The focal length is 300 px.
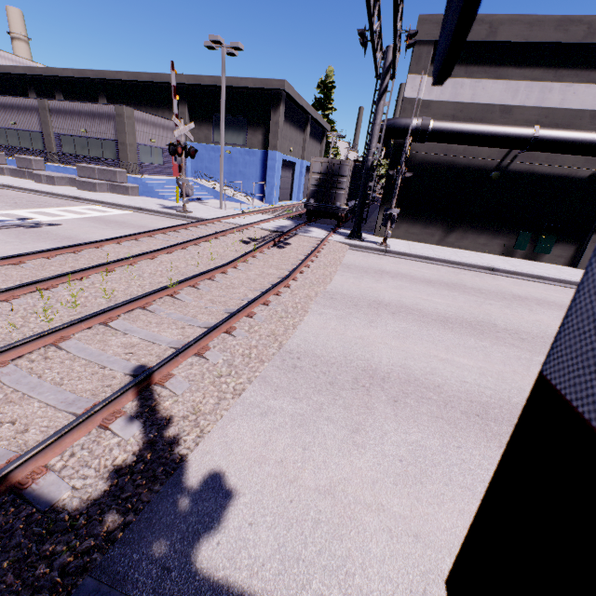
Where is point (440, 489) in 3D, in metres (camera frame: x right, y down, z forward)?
(1.66, 2.24, 3.48)

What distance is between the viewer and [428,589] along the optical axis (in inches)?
102

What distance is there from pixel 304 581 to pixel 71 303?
6.66 meters

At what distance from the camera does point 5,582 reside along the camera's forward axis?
2.21 metres

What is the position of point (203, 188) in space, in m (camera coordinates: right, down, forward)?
(-9.23, -10.69, 29.11)

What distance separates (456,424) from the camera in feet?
14.8

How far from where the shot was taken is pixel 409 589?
8.46ft

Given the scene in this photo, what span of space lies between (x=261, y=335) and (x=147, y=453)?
3.07m

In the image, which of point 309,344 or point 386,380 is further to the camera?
point 309,344

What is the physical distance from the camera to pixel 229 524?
288cm

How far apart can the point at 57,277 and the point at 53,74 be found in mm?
40517

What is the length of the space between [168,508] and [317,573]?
1.53 meters

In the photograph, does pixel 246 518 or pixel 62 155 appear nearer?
pixel 246 518

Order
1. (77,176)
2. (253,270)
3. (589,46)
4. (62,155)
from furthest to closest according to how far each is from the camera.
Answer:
1. (62,155)
2. (77,176)
3. (589,46)
4. (253,270)

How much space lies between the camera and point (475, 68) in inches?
590

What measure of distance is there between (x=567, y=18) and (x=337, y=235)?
13796mm

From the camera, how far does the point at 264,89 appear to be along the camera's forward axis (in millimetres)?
27547

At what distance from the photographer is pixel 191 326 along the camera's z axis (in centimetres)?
602

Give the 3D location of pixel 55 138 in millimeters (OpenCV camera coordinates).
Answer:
(-21433, -14110, 26328)

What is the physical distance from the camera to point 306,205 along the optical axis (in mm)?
18891

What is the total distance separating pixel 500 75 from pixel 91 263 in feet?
65.3

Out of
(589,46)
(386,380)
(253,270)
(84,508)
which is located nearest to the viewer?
(84,508)

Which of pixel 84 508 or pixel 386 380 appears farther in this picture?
pixel 386 380
